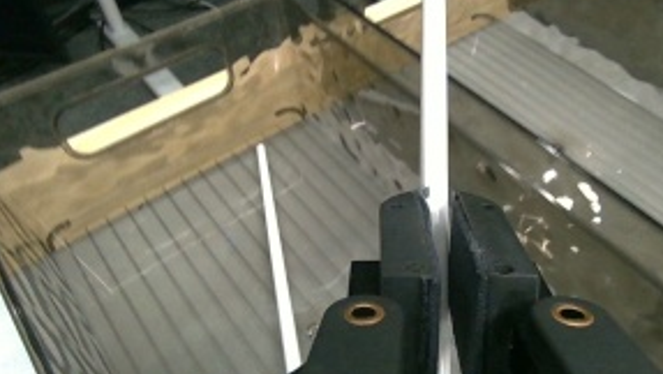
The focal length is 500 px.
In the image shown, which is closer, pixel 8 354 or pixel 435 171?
pixel 435 171

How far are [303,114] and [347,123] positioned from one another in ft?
0.149

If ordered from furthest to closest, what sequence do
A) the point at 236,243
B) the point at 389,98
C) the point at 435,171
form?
the point at 236,243 → the point at 389,98 → the point at 435,171

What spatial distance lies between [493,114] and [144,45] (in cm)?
16.1

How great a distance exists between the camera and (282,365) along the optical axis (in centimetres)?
21.6

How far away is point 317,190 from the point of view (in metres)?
0.274

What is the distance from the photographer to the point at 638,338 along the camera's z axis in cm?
16.2

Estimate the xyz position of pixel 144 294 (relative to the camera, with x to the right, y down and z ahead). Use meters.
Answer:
(-0.086, 0.050, 0.244)

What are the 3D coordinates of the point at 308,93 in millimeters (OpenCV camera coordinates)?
(-12, -54, 297)

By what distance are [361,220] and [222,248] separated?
70mm

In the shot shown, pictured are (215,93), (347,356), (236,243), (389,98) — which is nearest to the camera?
(347,356)

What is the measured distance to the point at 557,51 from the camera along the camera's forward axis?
0.339 meters

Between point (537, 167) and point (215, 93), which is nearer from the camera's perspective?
point (537, 167)

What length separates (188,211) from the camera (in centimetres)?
27.2

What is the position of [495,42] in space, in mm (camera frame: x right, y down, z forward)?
(117, -103, 349)

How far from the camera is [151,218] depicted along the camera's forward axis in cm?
27.1

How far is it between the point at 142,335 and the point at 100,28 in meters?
1.667

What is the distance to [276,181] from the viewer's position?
28.0cm

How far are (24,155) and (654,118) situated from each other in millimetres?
345

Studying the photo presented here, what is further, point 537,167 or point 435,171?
point 537,167

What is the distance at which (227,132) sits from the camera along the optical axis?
11.50 inches

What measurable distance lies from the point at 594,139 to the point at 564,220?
5.80 inches

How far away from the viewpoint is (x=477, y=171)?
19.4 centimetres
